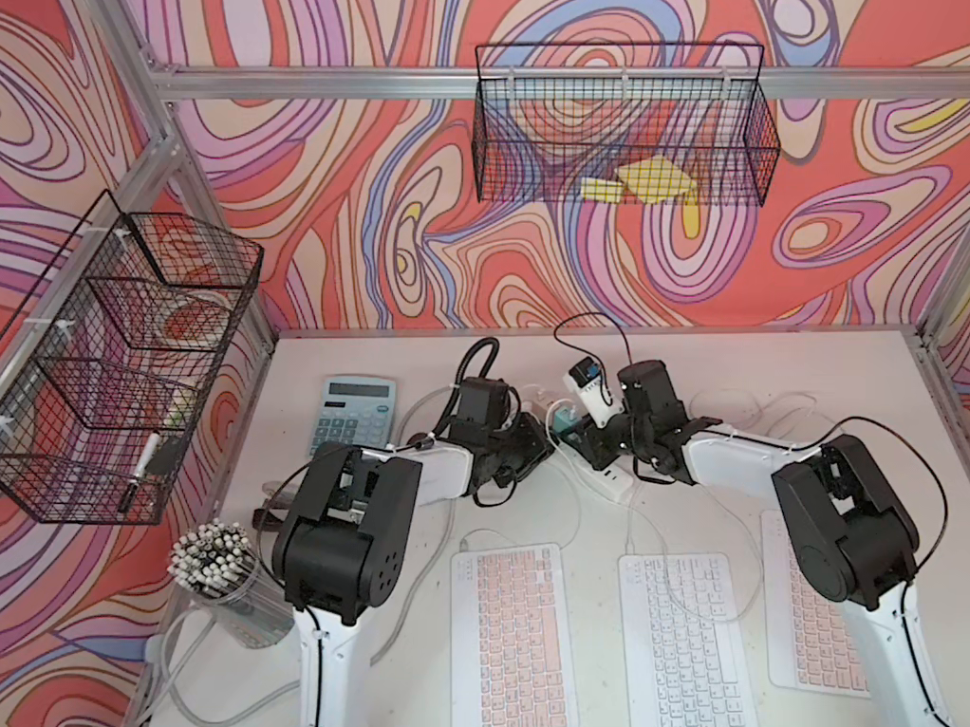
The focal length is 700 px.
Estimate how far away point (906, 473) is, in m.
0.63
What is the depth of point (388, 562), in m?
0.58
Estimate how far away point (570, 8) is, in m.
0.87
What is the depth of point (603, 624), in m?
0.90
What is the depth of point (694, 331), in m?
1.26
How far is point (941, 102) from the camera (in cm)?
96.1
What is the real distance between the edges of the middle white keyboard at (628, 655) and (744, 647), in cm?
14.8
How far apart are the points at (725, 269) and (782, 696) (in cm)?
67.2
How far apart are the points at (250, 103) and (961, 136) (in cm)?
100.0
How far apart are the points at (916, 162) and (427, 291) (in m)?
0.80
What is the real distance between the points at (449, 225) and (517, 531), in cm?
49.6
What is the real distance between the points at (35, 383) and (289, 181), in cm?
48.7
